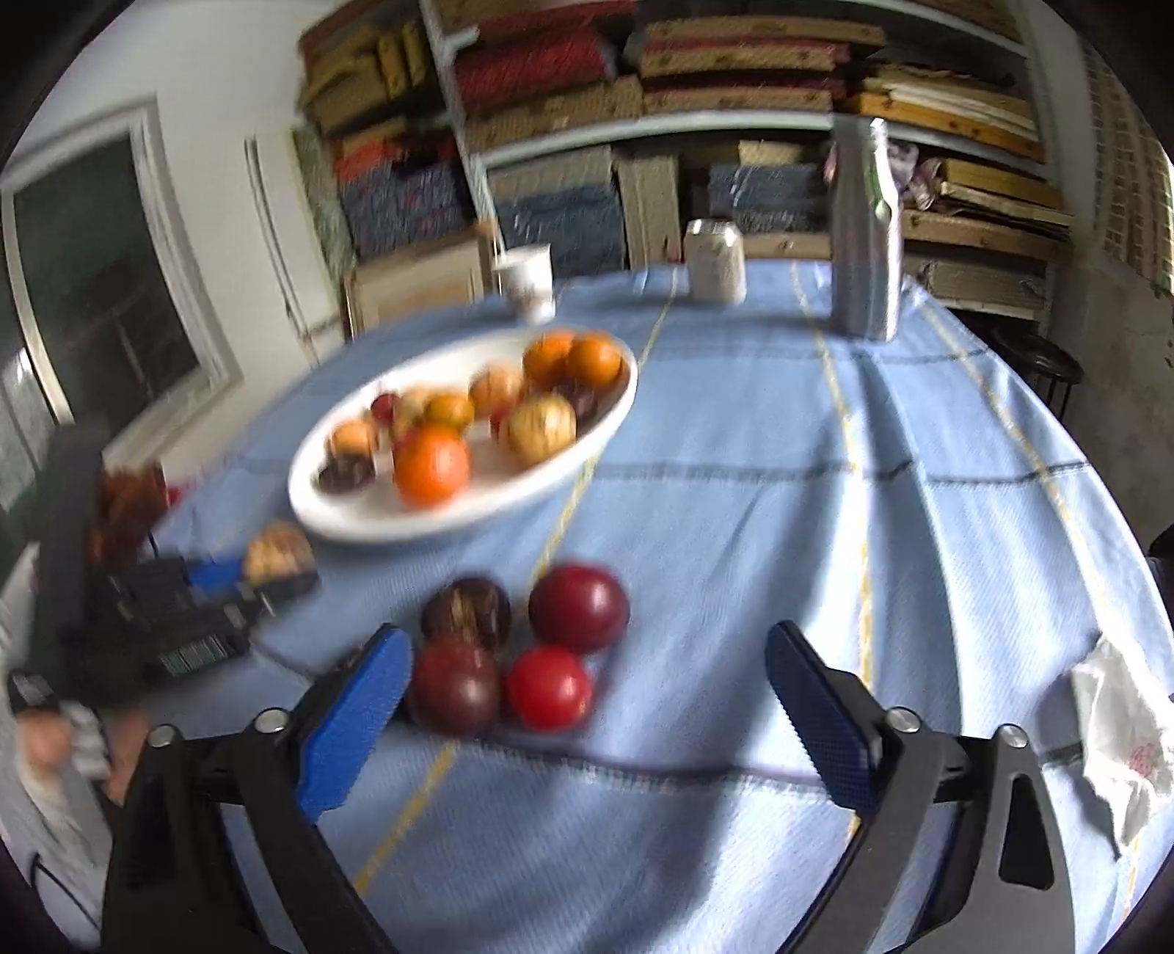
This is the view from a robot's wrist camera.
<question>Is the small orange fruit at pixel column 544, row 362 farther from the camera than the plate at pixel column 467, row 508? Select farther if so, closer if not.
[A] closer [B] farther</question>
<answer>[B] farther</answer>
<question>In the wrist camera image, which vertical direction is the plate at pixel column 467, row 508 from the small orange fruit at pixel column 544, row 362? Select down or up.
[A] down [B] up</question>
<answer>[A] down</answer>
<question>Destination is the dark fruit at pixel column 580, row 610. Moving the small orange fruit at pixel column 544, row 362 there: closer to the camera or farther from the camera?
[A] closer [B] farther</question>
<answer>[A] closer</answer>
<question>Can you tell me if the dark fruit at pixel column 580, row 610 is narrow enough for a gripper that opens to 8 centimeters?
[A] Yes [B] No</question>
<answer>[A] Yes</answer>
